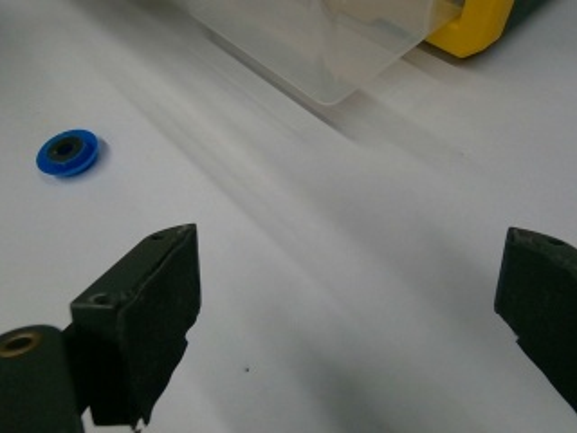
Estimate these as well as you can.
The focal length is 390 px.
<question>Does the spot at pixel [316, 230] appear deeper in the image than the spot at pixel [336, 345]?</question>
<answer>yes</answer>
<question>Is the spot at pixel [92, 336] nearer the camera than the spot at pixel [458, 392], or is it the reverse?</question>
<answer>the spot at pixel [92, 336]</answer>
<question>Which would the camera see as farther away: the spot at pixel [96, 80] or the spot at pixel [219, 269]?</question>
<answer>the spot at pixel [96, 80]</answer>
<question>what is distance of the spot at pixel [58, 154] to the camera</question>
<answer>around 19.7 cm</answer>
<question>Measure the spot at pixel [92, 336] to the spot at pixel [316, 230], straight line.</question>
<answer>around 11.2 cm</answer>
